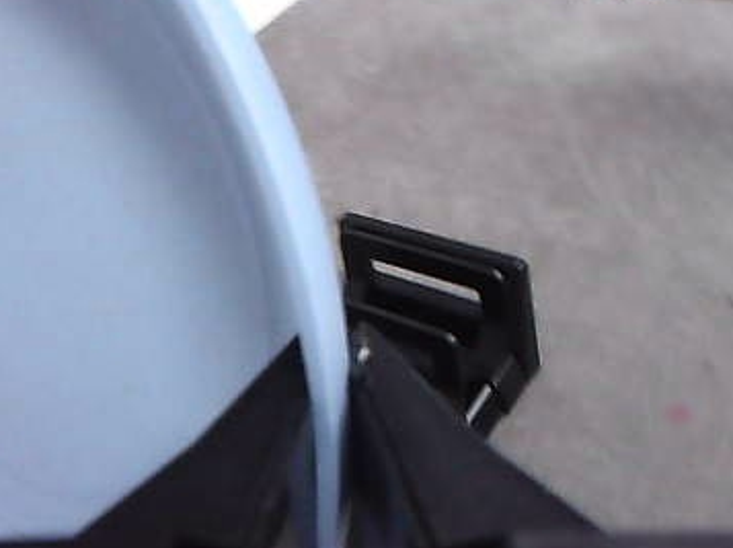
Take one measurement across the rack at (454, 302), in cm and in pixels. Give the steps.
True span ≈ 13.9 cm
Edge pixels: (346, 216), (535, 374)
Span in the image = sqrt((535 - 346)^2 + (374 - 216)^2) = 246 px
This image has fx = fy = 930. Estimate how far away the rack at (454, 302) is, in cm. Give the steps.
Depth = focal length * true span / span in the image = 930 * 13.9 / 246 = 52.5 cm
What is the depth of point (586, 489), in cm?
45.9
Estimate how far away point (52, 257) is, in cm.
17.0
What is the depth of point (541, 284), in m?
0.586
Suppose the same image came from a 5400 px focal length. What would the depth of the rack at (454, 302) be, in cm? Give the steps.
Depth = focal length * true span / span in the image = 5400 * 13.9 / 246 = 305.1 cm
